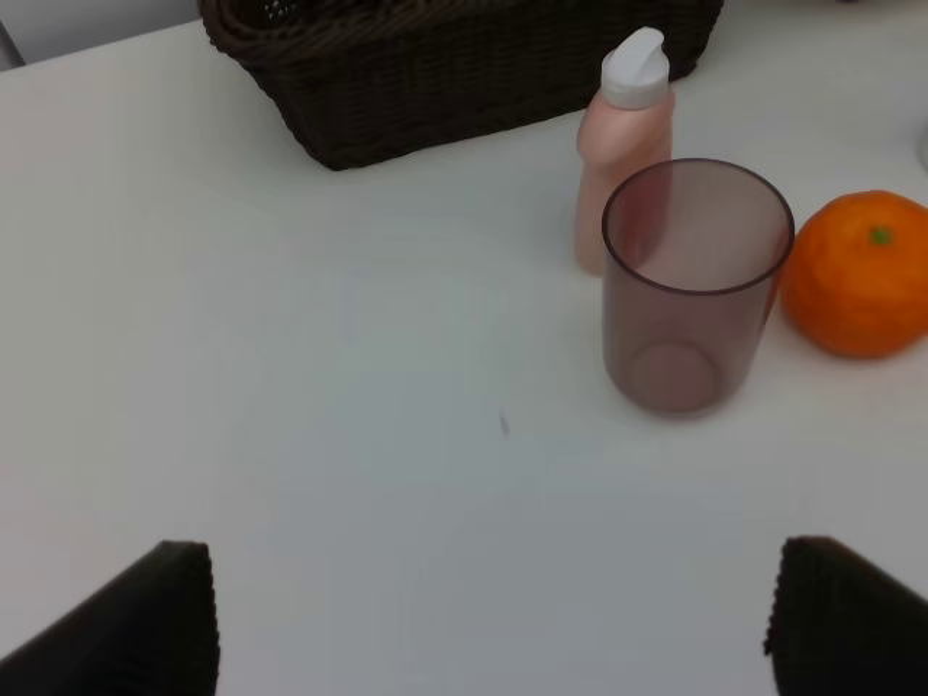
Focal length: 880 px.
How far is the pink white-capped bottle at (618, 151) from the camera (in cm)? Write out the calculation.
Physical span ≈ 4.4 cm
Edges: (578, 149), (670, 155)
Apparent span = √((670 - 578)² + (155 - 149)²) = 92 px
Depth = focal length × physical span / apparent span = 880 × 4.4 / 92 = 42.1 cm
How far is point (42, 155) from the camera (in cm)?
52.7
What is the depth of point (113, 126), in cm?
53.9
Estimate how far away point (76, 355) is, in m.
0.440
